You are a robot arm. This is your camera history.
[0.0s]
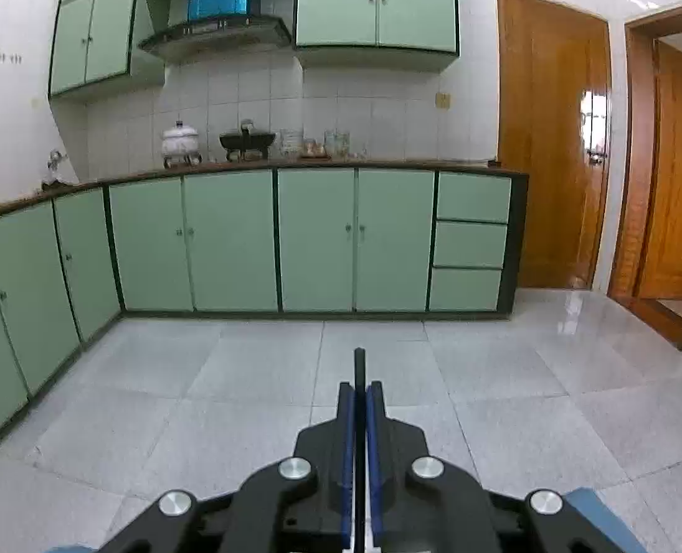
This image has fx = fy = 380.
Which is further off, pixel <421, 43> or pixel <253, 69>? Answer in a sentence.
Pixel <253, 69> lies farther out.
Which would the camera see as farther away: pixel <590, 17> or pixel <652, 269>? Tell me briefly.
Probably pixel <652, 269>.
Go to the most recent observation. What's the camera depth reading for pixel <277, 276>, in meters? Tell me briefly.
Close to 1.88m.
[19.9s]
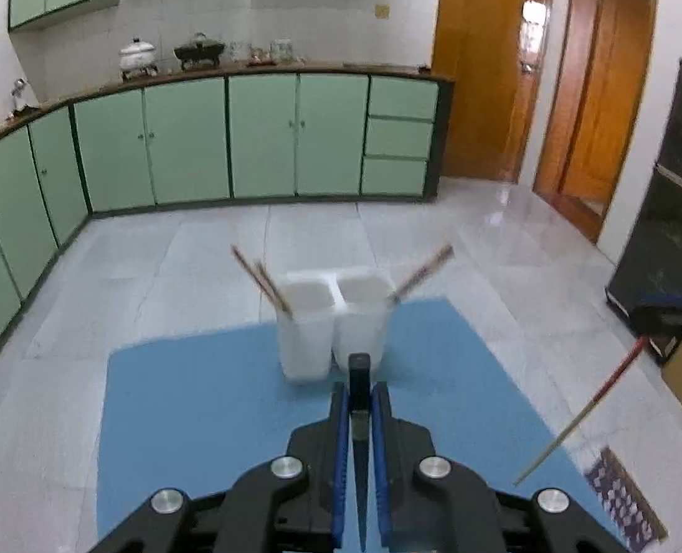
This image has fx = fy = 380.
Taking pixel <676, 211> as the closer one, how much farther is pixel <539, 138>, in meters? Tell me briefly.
Something like 1.47m.
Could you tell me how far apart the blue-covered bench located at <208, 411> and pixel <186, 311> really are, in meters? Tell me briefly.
About 1.03m, straight-line.
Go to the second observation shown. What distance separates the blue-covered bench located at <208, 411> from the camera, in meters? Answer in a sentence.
The depth is 0.45m.
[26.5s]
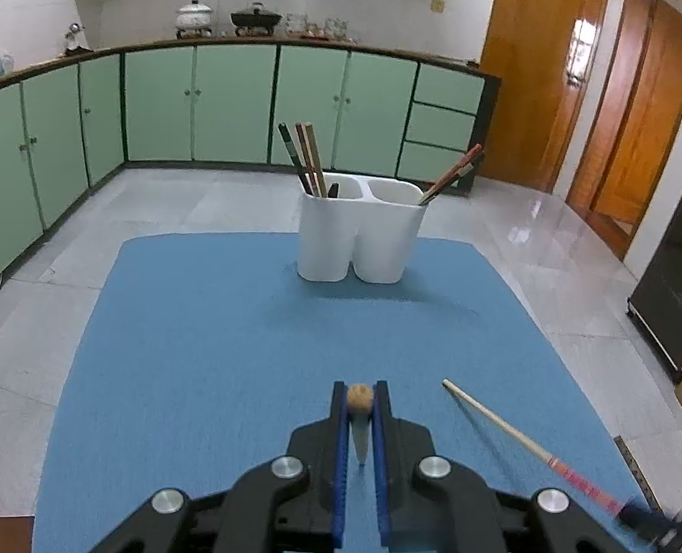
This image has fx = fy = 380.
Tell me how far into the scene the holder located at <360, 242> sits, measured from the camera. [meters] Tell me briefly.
Roughly 0.48m from the viewpoint.
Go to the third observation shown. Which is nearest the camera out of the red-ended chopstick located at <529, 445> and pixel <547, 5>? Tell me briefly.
The red-ended chopstick located at <529, 445>, it seems.
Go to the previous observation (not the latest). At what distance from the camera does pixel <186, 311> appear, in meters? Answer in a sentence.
I'd say 1.39m.
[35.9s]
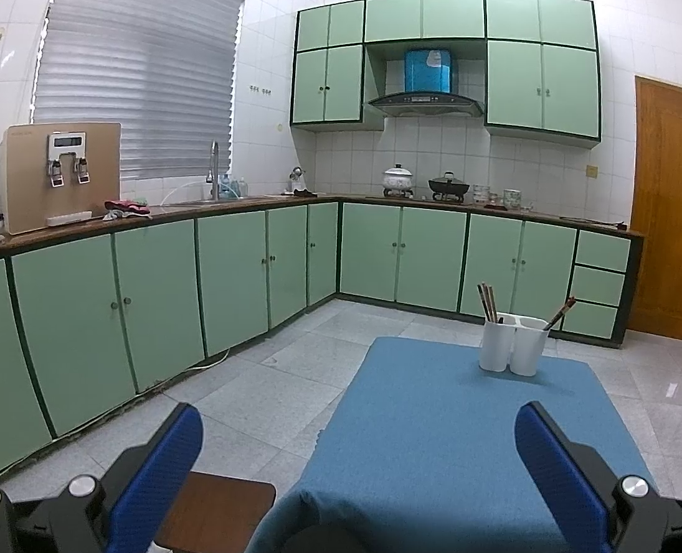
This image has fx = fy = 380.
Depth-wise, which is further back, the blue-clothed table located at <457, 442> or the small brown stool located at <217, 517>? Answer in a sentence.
The more distant is the small brown stool.
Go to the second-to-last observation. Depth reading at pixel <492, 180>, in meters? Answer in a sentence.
It's 2.70m away.
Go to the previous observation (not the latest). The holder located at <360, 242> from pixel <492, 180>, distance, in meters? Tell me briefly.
~2.59m
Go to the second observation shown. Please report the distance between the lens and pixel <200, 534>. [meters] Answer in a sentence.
The camera is 0.06m from pixel <200, 534>.
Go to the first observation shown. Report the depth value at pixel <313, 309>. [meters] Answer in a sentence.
Pixel <313, 309> sits about 1.93m away.
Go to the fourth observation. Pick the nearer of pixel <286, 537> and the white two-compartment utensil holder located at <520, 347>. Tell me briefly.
Pixel <286, 537>, by the look of it.
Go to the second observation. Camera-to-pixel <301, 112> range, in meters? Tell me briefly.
Looks like 1.89m.
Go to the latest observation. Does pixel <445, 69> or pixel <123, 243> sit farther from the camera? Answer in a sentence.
It would be pixel <445, 69>.
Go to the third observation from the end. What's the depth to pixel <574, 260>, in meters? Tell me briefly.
1.89m, roughly.
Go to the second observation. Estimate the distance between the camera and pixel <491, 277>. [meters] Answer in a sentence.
That's 1.69m.
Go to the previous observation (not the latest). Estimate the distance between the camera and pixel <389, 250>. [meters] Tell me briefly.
0.48m.
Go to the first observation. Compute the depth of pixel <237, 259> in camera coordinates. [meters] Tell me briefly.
Roughly 1.85m.
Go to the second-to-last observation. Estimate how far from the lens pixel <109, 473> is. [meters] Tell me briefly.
Roughly 0.25m from the viewpoint.
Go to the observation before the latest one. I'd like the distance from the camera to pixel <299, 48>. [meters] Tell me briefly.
Estimated at 1.76m.
